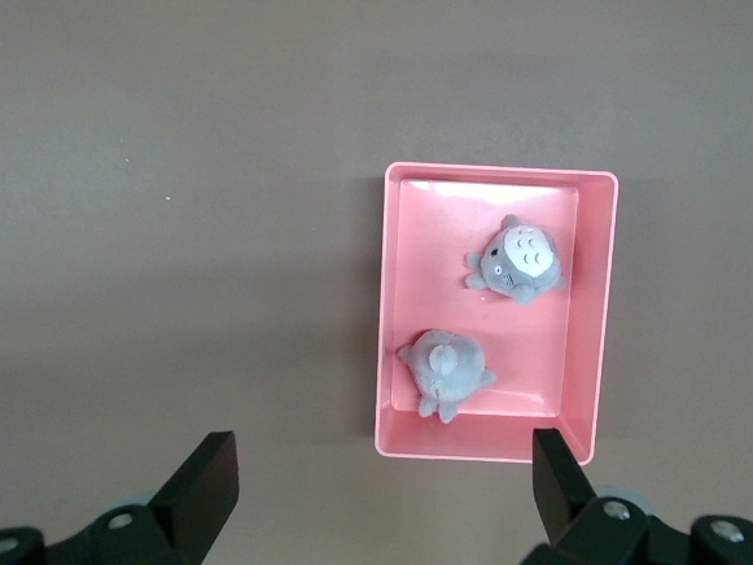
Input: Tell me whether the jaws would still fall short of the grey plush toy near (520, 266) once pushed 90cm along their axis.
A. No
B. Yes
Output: A. No
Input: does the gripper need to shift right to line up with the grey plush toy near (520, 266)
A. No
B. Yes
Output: B. Yes
